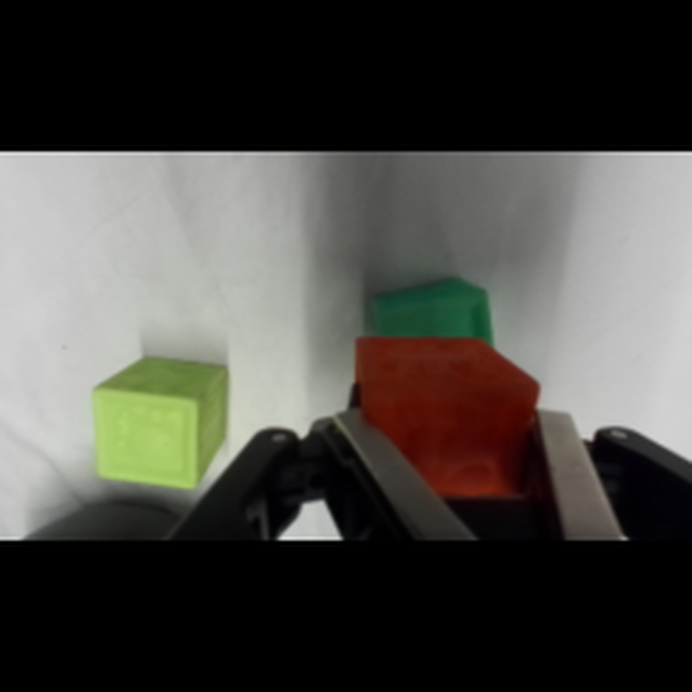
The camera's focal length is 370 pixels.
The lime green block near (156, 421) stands 1.9 inches high.
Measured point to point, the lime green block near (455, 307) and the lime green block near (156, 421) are 6.5 inches apart.
